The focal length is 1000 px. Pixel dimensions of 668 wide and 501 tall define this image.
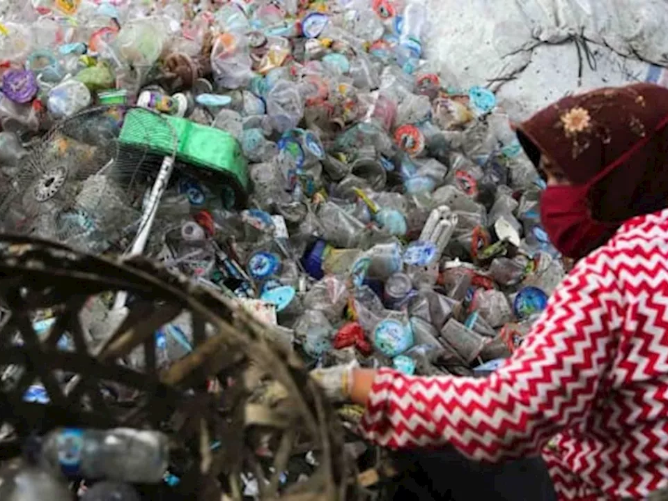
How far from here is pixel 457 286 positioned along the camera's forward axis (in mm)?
3571

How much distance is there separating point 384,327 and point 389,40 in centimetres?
222

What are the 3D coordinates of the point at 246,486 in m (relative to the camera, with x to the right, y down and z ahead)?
(-0.17, 0.46, 1.96)

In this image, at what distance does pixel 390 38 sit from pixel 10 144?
2177 mm

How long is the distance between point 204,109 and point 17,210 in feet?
3.08

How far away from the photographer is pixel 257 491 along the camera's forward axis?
1.65m

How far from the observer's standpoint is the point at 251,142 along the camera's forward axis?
3.70m

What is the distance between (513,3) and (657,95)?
12.3 ft

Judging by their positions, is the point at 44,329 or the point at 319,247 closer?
the point at 44,329

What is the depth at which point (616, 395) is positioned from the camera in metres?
1.52

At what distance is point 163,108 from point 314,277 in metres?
0.84

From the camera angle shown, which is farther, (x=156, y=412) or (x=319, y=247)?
(x=319, y=247)

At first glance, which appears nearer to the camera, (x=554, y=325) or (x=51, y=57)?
(x=554, y=325)

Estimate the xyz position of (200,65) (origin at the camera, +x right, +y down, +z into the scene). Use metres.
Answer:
(-0.54, -0.75, 4.07)

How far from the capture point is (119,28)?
419cm

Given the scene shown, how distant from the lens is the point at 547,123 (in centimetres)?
163

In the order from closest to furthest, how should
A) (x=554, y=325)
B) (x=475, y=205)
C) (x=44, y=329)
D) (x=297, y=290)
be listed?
(x=554, y=325)
(x=44, y=329)
(x=297, y=290)
(x=475, y=205)

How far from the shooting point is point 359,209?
377cm

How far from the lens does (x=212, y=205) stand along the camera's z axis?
11.6 ft

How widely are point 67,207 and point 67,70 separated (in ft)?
2.94

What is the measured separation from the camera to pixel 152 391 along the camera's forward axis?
1573mm

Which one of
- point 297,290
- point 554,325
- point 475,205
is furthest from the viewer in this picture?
point 475,205

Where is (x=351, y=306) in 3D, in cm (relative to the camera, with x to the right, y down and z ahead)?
(6, 19, 331)
